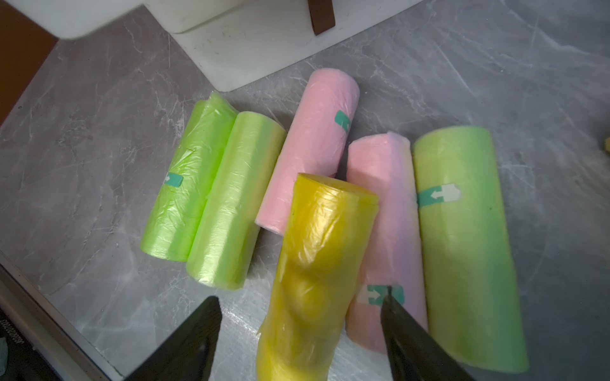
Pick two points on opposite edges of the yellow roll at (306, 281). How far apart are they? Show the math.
True size ≈ 4.4 cm
Opposite edges: (276, 274), (353, 293)
Size in pixels = √((353 − 276)² + (293 − 274)²) = 79 px
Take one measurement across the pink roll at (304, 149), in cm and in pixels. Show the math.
True size ≈ 4.5 cm
Opposite edges: (284, 142), (338, 163)
Size in pixels = √((338 − 284)² + (163 − 142)²) = 58 px
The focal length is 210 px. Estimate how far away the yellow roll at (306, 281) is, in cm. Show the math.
Depth = focal length × true size / size in pixels = 210 × 4.4 / 79 = 11.7 cm
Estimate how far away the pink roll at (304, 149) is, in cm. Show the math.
Depth = focal length × true size / size in pixels = 210 × 4.5 / 58 = 16.3 cm
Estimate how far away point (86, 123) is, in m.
0.30
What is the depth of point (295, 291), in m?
0.11
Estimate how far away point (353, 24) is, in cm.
22.4
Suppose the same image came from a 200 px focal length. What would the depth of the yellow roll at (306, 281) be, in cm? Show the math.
Depth = focal length × true size / size in pixels = 200 × 4.4 / 79 = 11.1 cm
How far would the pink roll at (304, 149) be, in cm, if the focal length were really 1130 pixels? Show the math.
Depth = focal length × true size / size in pixels = 1130 × 4.5 / 58 = 87.7 cm
